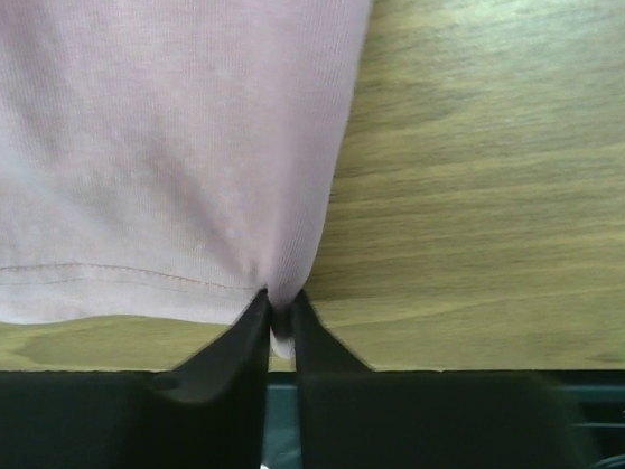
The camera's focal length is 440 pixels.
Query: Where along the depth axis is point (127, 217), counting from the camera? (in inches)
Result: 5 in.
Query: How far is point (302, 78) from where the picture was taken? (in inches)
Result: 4 in.
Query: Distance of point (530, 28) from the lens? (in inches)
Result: 4 in.
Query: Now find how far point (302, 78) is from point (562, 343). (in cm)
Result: 13 cm.
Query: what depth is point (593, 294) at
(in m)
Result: 0.14 m.
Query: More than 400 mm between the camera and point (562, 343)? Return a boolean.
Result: False
